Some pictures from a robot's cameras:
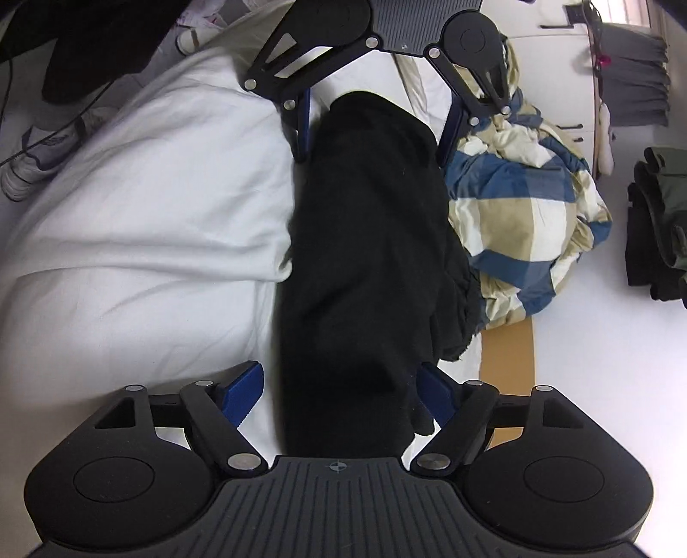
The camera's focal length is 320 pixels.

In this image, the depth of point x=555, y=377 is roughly 101.2 centimetres.
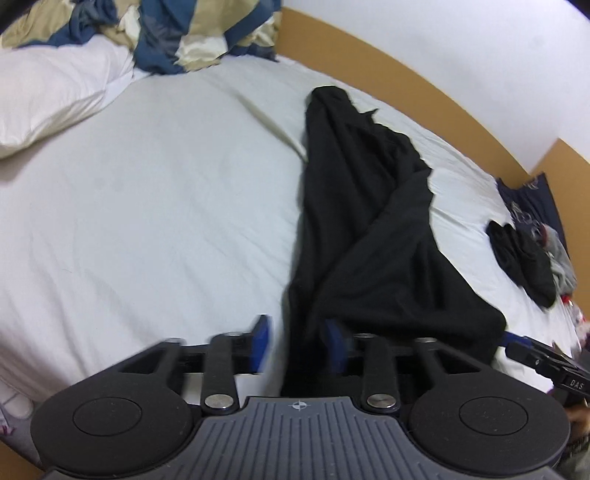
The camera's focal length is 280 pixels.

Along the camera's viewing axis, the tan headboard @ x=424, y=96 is 98.9 centimetres out.
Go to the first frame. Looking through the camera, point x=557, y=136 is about 81.9 centimetres away.
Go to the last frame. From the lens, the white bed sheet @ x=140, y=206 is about 21.3 centimetres away.
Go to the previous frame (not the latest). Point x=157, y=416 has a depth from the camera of 8.0 centimetres.
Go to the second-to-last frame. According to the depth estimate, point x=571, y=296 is 112.2 centimetres from the camera.
